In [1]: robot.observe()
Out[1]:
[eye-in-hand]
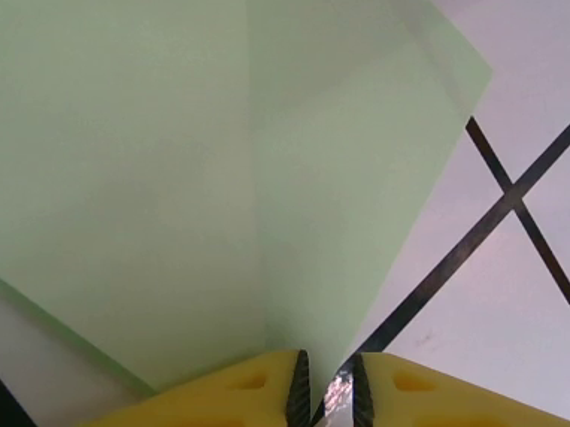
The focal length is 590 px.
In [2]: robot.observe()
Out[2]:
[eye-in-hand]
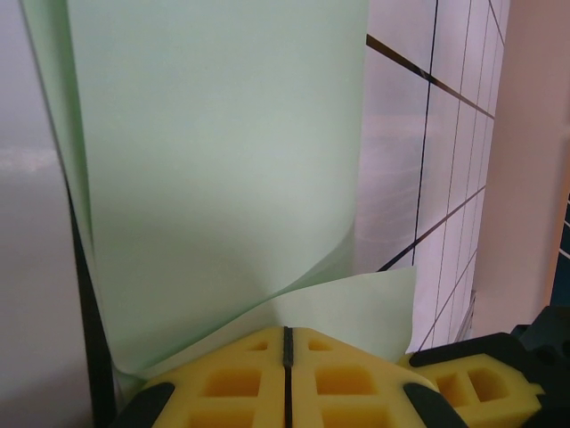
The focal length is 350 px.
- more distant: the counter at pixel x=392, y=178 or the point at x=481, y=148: The point at x=481, y=148
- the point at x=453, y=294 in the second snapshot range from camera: 41.0 cm
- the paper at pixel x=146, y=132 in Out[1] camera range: 9.4 cm
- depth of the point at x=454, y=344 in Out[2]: 13.2 cm
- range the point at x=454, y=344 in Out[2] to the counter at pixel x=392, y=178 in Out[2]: 7.9 cm
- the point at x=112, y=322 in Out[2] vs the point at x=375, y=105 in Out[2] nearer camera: The point at x=112, y=322 in Out[2]
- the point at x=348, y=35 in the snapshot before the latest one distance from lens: 11.4 cm
